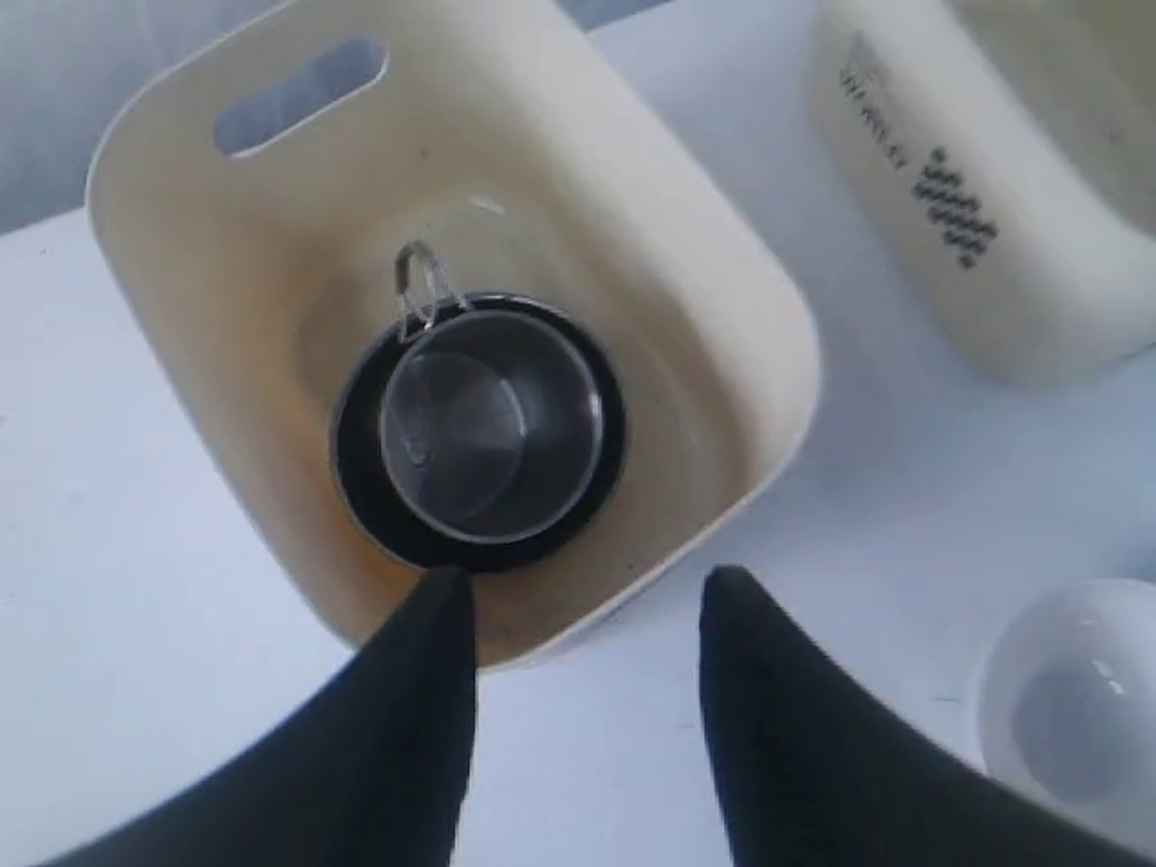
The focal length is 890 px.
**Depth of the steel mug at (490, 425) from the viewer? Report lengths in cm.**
42.5

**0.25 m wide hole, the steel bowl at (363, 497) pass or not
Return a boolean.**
True

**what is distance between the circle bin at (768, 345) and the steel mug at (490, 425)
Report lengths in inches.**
6.2

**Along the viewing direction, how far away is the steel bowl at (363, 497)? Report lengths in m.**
0.377

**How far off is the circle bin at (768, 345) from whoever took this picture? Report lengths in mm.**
318

